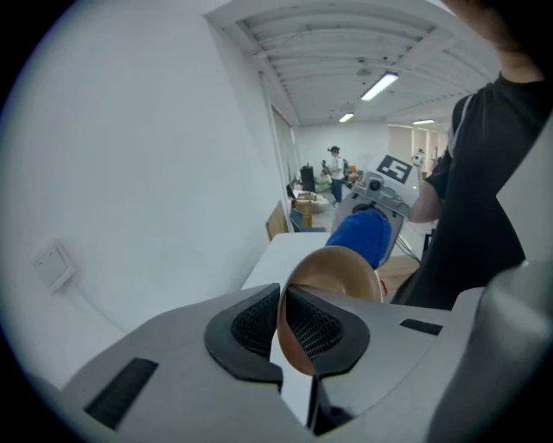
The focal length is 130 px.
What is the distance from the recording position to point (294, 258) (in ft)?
2.279

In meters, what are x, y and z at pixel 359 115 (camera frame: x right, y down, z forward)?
(2.948, -3.849, 3.563)

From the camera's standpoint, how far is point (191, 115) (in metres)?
0.408

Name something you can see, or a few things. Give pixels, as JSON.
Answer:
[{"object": "brown bowl", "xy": [333, 277]}]

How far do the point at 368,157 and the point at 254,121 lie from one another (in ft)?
17.609

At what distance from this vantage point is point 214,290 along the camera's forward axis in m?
0.538

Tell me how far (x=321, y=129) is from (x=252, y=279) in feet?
19.050

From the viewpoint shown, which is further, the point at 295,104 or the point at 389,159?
the point at 295,104

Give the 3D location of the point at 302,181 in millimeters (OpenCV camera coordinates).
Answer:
(729, -1215, 3912)

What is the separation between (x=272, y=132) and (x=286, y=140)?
2.240 metres

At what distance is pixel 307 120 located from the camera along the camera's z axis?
441.5 centimetres

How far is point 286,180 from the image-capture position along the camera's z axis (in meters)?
3.129

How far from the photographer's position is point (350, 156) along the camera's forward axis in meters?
4.572

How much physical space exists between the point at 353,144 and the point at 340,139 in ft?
1.816

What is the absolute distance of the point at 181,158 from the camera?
39.8 cm

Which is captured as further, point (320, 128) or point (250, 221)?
point (320, 128)

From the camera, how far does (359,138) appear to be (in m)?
4.242

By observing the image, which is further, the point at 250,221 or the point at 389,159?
the point at 250,221
